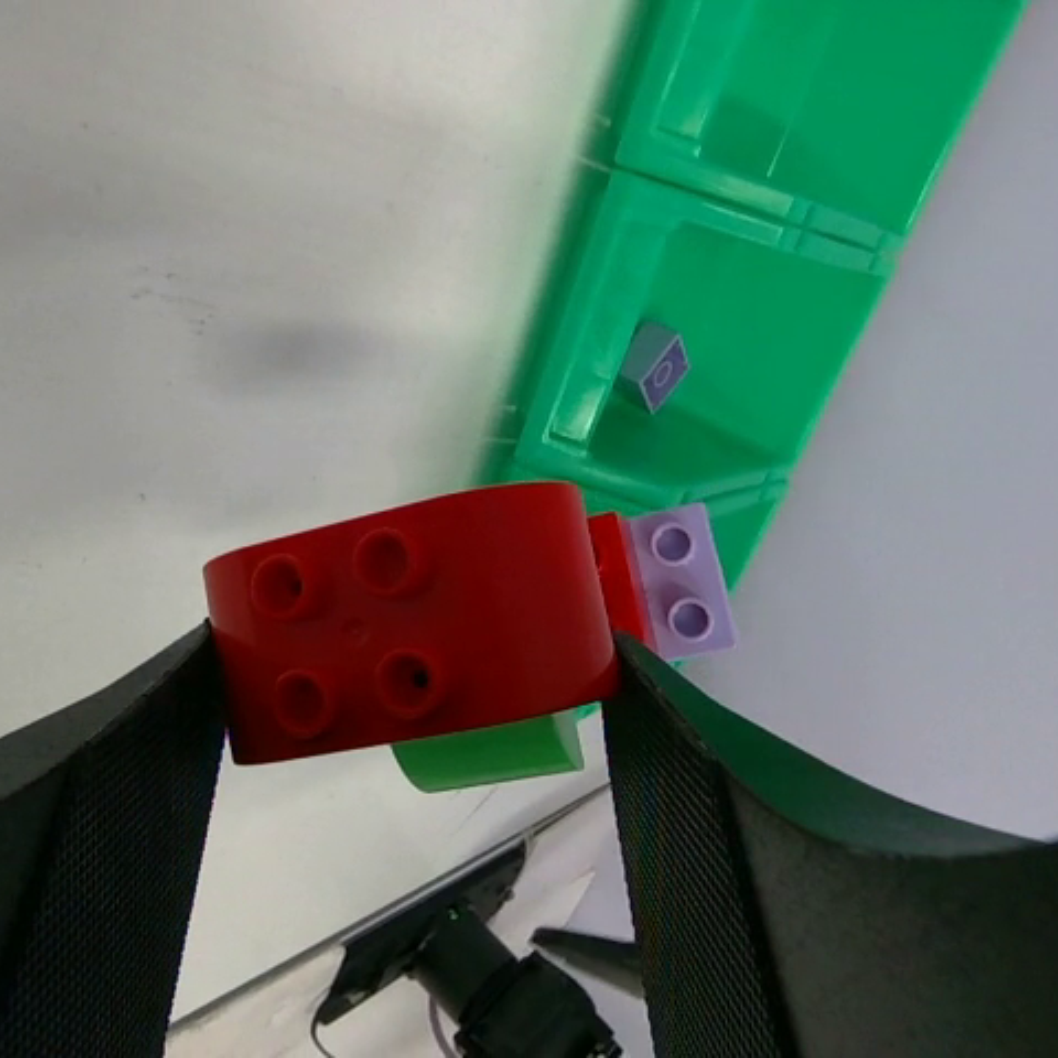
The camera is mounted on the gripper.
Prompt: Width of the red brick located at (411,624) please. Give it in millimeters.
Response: 31 mm, roughly.

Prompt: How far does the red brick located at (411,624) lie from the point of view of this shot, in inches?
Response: Roughly 4.6 in.

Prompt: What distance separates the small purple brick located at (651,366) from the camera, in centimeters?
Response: 41.2 cm.

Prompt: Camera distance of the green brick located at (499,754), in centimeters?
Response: 15.5 cm from the camera.

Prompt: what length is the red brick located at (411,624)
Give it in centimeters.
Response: About 5.6 cm, I think.

